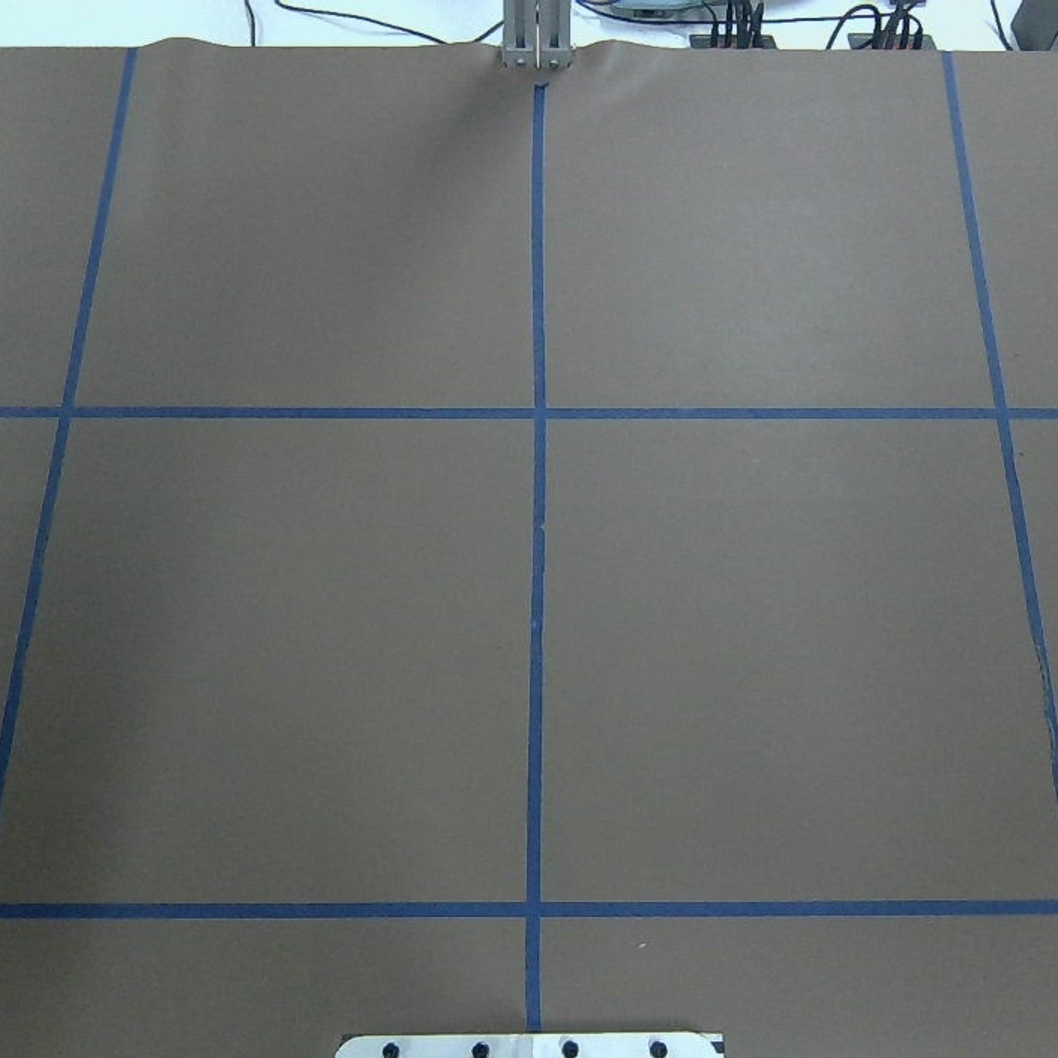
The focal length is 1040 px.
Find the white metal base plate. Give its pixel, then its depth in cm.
(538, 1057), 70.5 cm
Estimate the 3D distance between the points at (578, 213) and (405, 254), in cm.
16.6
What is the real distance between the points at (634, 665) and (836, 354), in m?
0.34
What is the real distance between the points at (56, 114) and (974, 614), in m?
0.97
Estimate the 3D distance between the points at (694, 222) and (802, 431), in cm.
23.2
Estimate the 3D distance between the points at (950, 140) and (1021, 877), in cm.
68.4
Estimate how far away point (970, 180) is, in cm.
98.9
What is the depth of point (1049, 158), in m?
1.00
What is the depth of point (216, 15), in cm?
119.8
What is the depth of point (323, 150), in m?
0.99
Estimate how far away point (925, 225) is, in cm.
97.6
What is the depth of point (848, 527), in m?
0.87
